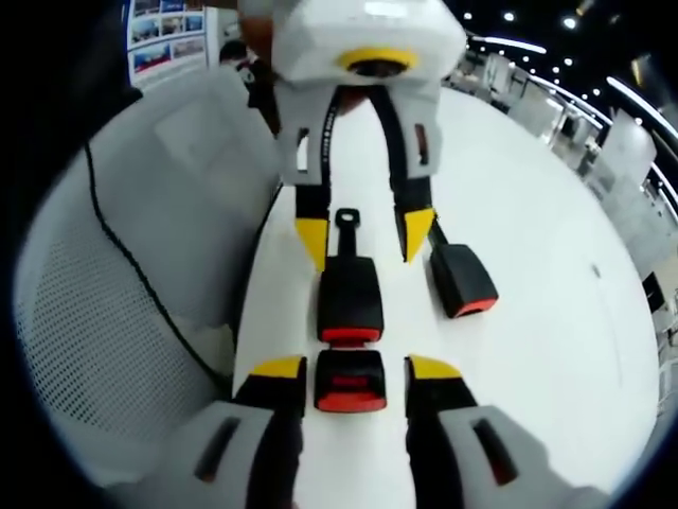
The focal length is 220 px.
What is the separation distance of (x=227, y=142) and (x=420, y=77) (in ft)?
0.708

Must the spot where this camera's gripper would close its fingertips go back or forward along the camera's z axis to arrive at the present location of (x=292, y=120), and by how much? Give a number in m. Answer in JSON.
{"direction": "back", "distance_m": 0.022}

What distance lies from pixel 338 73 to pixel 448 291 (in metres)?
0.183

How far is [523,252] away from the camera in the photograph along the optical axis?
24.3 cm

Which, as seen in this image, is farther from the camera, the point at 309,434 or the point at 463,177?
the point at 463,177

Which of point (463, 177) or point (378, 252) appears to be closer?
point (378, 252)

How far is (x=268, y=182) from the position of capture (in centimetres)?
28.9

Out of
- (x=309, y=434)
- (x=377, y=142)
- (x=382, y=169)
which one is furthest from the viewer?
(x=377, y=142)

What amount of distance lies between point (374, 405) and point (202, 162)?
0.827ft

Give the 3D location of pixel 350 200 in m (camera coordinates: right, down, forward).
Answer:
(0.005, -0.073, 0.274)

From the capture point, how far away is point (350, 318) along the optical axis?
15.3cm

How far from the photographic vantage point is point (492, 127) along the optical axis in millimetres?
627

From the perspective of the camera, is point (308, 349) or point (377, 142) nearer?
point (308, 349)

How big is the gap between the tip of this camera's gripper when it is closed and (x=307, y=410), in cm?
6.3

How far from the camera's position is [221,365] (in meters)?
0.163

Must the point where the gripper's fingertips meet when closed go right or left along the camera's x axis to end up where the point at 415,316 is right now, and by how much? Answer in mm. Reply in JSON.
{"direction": "right", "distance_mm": 58}

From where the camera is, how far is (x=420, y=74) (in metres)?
0.084

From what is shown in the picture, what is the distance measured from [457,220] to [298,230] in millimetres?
220

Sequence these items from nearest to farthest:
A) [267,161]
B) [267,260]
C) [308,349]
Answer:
[308,349] → [267,260] → [267,161]

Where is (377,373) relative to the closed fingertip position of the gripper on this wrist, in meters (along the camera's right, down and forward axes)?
(0.017, 0.014, 0.008)

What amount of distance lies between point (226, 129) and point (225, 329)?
8.56 inches

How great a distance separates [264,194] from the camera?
0.280 meters

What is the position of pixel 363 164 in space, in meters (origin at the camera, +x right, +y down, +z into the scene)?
(0.028, -0.148, 0.330)

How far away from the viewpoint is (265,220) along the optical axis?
0.859 feet

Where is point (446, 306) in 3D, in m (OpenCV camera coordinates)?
(0.092, 0.043, 0.187)

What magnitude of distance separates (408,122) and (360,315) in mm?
129

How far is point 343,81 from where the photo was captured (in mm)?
87
